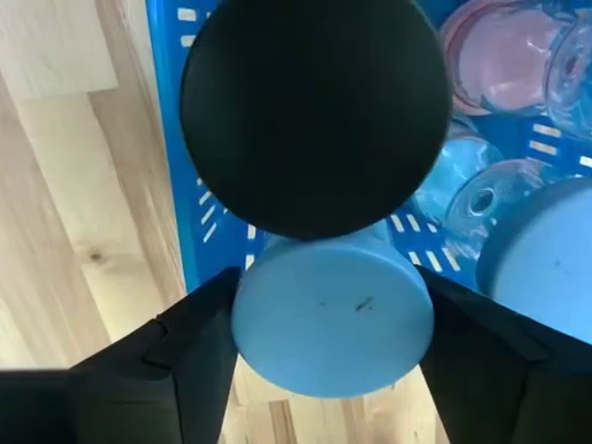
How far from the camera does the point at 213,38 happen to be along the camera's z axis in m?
0.064

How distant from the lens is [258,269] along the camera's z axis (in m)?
0.084

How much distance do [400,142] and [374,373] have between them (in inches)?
2.05

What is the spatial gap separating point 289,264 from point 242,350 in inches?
0.99

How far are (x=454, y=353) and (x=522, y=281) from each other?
2.4cm

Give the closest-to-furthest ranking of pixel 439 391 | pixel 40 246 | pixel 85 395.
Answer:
pixel 85 395
pixel 439 391
pixel 40 246

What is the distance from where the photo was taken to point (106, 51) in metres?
0.154

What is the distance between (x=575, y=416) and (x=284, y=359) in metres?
0.056

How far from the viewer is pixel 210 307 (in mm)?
80

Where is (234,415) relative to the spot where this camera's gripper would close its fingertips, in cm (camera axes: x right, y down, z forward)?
(-4.6, 9.7, 13.0)

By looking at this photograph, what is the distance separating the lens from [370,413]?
0.805 feet

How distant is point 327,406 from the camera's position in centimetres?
24.1

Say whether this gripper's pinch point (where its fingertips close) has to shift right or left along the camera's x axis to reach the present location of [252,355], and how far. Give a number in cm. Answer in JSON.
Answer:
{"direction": "left", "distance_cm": 2.0}

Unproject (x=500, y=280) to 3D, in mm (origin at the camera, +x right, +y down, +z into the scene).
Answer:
(44, 13, 88)

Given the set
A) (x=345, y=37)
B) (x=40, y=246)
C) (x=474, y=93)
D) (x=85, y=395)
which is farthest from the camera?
(x=40, y=246)

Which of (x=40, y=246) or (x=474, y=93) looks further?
(x=40, y=246)

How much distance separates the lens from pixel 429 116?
2.76 inches

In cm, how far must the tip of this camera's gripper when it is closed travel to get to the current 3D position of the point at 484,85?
9.1

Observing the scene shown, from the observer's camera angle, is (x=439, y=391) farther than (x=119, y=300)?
No

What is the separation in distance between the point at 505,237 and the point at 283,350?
5.4cm

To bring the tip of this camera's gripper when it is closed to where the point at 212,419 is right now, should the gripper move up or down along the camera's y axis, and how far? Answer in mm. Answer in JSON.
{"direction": "down", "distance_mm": 22}

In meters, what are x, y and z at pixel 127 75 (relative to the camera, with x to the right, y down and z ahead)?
(-0.067, -0.058, 0.159)

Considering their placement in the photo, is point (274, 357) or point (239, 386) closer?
point (274, 357)

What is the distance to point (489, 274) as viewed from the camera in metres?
0.089

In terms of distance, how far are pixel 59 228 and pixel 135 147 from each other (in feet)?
0.181

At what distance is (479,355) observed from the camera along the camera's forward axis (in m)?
0.070

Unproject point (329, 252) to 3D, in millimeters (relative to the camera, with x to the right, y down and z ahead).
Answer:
(7, 6, 80)
